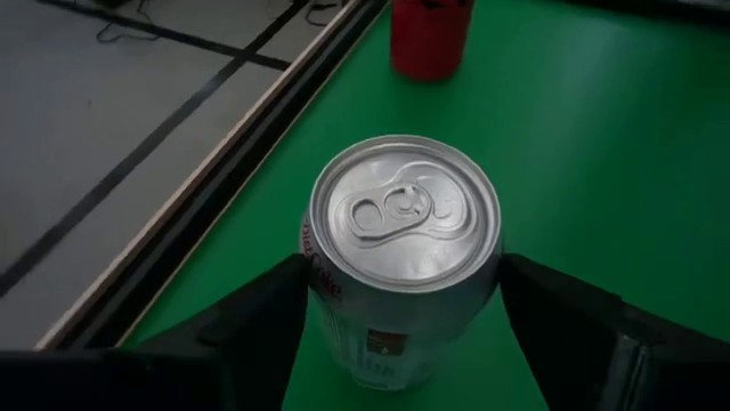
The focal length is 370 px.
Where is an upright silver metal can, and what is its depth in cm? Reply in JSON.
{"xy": [402, 247], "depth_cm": 9.6}
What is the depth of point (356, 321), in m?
0.099
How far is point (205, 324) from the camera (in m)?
0.065
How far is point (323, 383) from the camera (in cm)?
18.4
